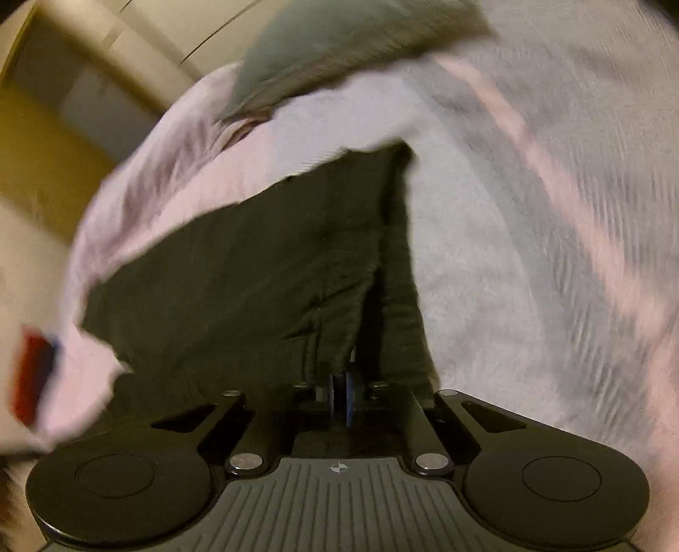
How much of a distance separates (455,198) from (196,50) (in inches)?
73.25

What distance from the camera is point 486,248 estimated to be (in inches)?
6.26

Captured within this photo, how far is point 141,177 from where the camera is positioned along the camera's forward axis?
508 millimetres

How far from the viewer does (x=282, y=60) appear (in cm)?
32.1

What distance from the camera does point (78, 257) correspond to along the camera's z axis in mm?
603

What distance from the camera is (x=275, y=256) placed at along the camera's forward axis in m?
0.205

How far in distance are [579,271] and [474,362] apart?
0.073 meters

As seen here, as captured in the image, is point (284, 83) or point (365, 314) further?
point (284, 83)

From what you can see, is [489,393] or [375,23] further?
[375,23]

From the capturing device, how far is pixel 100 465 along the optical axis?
0.147ft

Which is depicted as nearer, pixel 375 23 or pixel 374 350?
pixel 374 350

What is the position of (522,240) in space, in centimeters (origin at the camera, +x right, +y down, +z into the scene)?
(9.8, -3.0, 15.0)

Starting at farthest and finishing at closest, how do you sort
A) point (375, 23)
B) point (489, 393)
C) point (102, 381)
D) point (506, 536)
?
1. point (102, 381)
2. point (375, 23)
3. point (489, 393)
4. point (506, 536)

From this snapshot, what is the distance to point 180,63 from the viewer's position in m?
1.253

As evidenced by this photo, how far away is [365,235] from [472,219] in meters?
0.064

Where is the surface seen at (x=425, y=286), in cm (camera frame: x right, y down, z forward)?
(4.5, -0.4, 16.7)

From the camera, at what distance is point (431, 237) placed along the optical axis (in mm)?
181

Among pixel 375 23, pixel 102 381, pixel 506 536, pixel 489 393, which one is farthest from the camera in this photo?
pixel 102 381

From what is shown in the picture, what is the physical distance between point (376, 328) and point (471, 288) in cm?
5.5

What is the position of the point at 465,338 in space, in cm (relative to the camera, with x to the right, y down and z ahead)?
(6.2, 2.2, 14.8)

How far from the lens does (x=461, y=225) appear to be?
0.565 ft

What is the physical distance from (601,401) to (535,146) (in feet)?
0.515

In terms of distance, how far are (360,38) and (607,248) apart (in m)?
0.331
